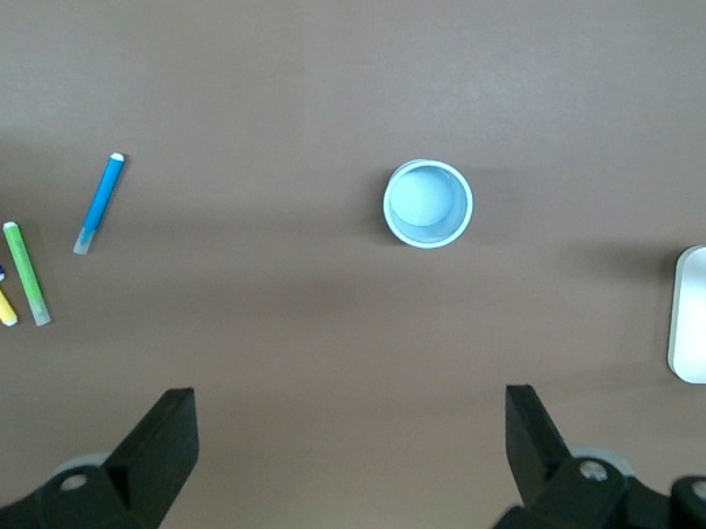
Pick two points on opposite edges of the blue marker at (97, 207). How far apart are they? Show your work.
Physical span ≈ 13.5 cm
Edges: (79, 253), (120, 153)
Span in the image = √((120 − 79)² + (253 − 153)²) = 108 px
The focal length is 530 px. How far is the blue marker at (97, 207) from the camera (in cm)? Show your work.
Depth = focal length × physical span / span in the image = 530 × 13.5 / 108 = 66.2 cm
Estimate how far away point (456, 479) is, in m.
0.669
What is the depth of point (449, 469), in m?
0.668
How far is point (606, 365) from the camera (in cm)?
64.8
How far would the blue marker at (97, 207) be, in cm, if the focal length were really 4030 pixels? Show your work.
Depth = focal length × physical span / span in the image = 4030 × 13.5 / 108 = 503.8 cm
